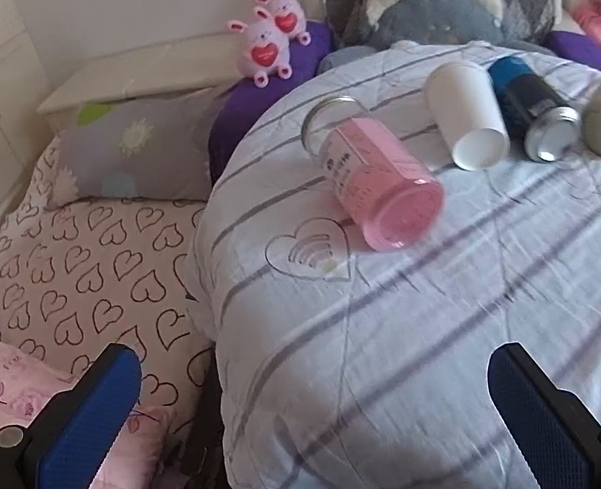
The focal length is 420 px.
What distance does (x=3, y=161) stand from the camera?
1.509 meters

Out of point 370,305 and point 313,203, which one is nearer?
point 370,305

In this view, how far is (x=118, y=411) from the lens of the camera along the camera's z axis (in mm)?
96

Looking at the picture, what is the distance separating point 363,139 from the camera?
0.299 meters

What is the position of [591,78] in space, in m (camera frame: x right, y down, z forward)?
(0.386, -0.216, 0.427)

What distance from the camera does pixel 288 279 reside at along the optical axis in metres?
0.303

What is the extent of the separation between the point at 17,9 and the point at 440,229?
2.090 meters

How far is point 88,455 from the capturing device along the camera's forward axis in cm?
7.9

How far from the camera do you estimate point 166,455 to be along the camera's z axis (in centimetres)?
59.6

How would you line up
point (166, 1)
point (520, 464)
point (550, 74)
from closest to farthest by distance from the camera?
point (520, 464)
point (550, 74)
point (166, 1)

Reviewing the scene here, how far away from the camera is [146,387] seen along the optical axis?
726mm

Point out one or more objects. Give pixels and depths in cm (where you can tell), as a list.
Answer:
- pink glass cup (379, 180)
- white paper cup (467, 115): 32.6 cm
- blue-black metal tumbler (535, 108): 31.8 cm

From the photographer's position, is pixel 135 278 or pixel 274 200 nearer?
pixel 274 200

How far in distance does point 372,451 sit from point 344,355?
0.064 m

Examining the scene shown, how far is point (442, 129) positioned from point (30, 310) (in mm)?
1026

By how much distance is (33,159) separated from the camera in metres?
1.687

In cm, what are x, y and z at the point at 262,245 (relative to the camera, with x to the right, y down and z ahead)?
(-3.0, 0.1, 32.9)

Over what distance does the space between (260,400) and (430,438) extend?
122 millimetres
